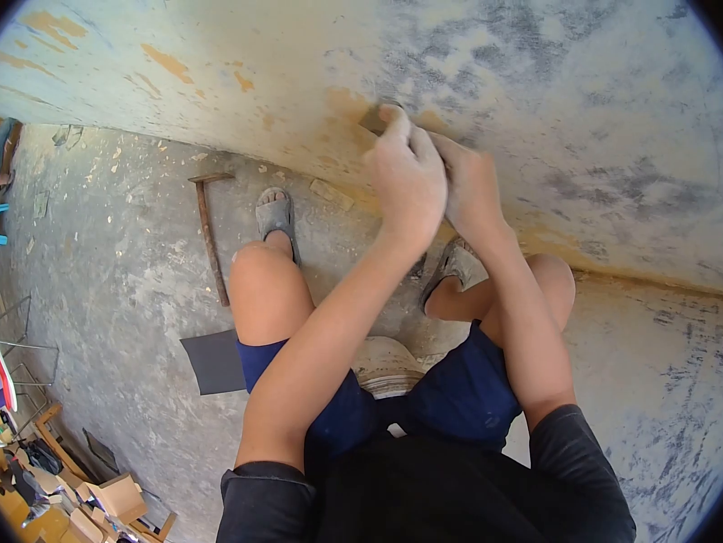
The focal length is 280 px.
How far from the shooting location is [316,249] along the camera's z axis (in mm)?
809

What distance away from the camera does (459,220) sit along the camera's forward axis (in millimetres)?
274

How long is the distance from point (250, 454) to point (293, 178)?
74.1cm

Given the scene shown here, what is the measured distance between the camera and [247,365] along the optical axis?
1.026ft

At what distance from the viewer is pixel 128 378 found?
80.8 cm

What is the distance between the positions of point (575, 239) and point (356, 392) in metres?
0.485

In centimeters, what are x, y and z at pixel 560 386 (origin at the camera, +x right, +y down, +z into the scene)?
(26.0, 14.9, 27.2)

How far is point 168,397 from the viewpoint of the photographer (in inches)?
32.96

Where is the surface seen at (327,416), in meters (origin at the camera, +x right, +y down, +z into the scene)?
(-0.044, 0.193, 0.332)

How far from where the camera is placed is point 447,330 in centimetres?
87.1

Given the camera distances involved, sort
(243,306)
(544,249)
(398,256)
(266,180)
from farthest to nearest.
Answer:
(266,180), (544,249), (243,306), (398,256)

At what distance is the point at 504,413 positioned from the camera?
343 millimetres

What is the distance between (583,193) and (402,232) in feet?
0.829

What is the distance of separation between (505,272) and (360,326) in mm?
164

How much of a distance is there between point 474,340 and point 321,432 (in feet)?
0.895

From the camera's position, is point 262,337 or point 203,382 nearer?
point 262,337

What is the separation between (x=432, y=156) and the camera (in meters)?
0.248

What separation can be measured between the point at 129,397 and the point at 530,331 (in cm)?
144.5

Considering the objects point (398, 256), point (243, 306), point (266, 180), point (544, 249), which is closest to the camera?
point (398, 256)

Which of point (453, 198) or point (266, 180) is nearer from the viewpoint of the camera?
point (453, 198)

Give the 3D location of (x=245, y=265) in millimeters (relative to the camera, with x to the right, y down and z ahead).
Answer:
(-126, -7, 286)

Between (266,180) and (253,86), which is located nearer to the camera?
(253,86)

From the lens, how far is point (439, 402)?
1.295 ft
